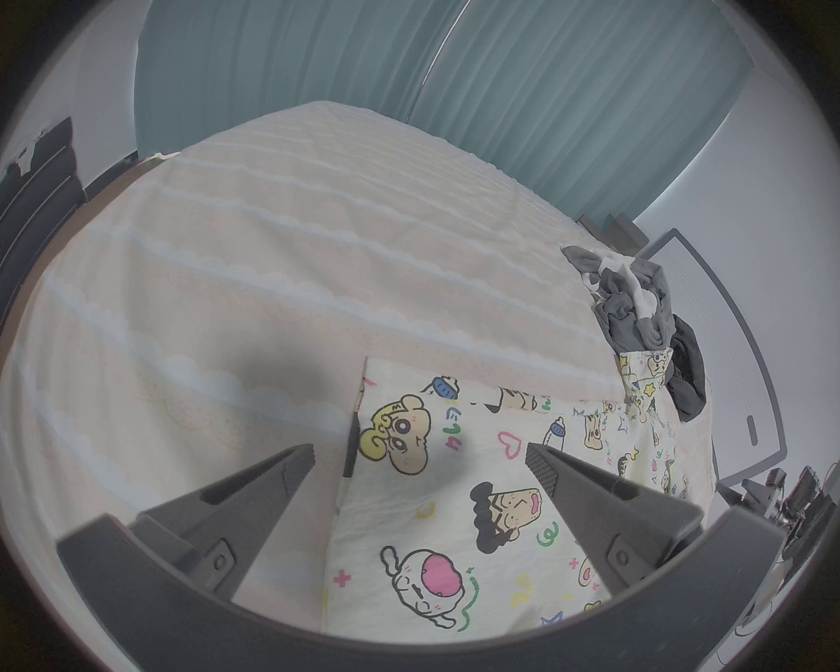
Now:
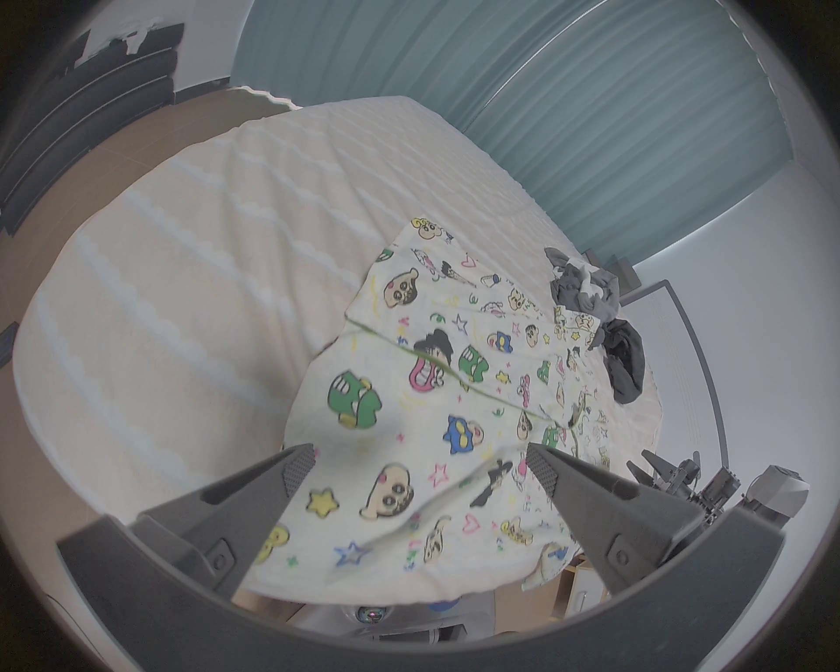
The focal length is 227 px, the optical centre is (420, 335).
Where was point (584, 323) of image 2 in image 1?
[659, 367]
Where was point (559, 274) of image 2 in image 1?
[597, 290]
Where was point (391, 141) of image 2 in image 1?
[279, 165]
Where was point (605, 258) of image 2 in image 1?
[601, 220]
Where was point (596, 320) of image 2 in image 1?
[665, 355]
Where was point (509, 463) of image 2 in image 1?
out of view
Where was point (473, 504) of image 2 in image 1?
out of view
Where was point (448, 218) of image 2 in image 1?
[419, 302]
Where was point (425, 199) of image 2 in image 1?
[354, 278]
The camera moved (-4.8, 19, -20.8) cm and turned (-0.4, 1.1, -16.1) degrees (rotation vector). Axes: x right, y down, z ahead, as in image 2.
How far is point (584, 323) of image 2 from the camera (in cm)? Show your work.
Match in image 1: (659, 367)
Lens distortion: too large to triangulate
Depth by eye ~ 49.1 cm
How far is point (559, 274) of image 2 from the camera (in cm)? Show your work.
Match in image 1: (597, 290)
Lens distortion: too large to triangulate
Depth by eye ~ 62.1 cm
